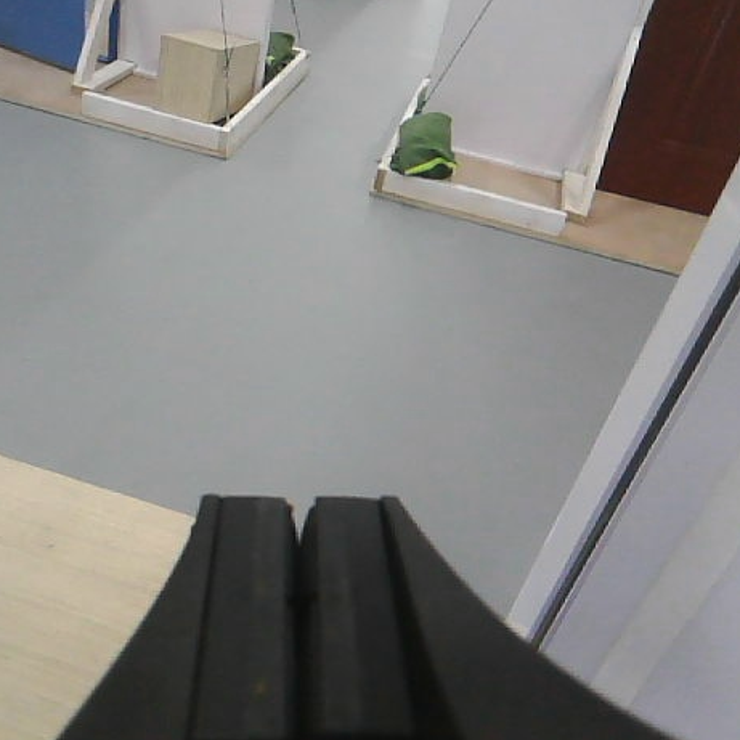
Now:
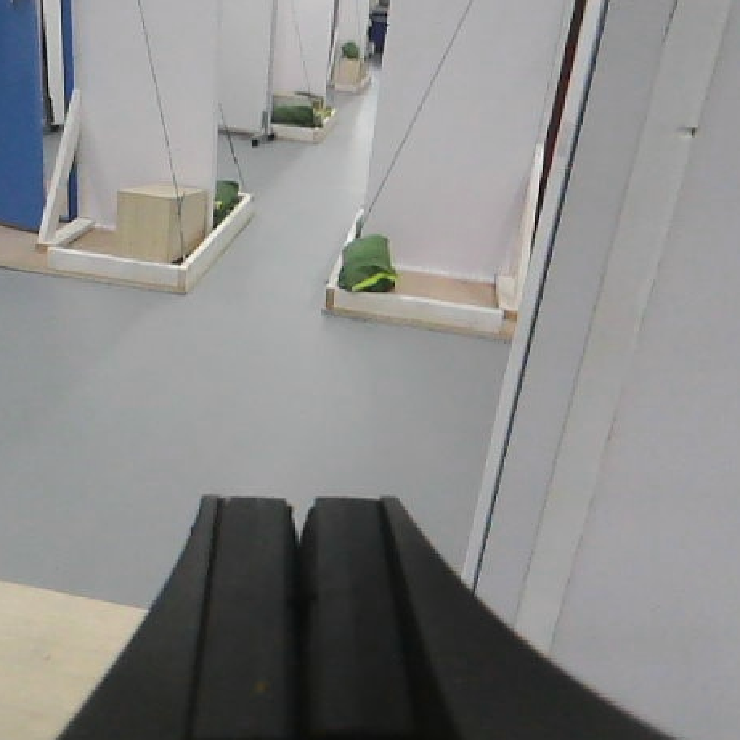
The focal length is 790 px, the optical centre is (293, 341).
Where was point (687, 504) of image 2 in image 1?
out of view
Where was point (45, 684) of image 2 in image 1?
[46, 575]
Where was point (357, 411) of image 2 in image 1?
[396, 310]
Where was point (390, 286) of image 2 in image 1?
[447, 173]
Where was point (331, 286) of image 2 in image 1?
[383, 167]
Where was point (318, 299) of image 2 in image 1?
[367, 179]
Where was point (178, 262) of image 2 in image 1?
[221, 122]
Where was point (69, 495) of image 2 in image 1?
[87, 372]
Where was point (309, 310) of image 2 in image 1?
[356, 191]
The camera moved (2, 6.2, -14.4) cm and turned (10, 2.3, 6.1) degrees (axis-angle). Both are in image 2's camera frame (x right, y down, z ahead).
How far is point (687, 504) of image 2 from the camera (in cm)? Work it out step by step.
Same point in image 1: out of view, so can't triangulate
Depth by eye ≈ 54.7 cm
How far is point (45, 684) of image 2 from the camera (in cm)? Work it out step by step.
Same point in image 1: (46, 575)
Lens distortion: small
With the camera's turn undone = (46, 575) rotated by (-10, -2.3, -6.1) degrees = (27, 769)
Parallax in y = 769 - 684 = 85 px
Pixels from centre = 769 - 341 = 428 px
Depth = (focal length * move down - pixels from centre * move ahead) / parallax = (790 * 6.2 - 428 * (-14.4)) / 85 = (4898 - (-6163.2)) / 85 = 11061.2 / 85 = 130.1 cm
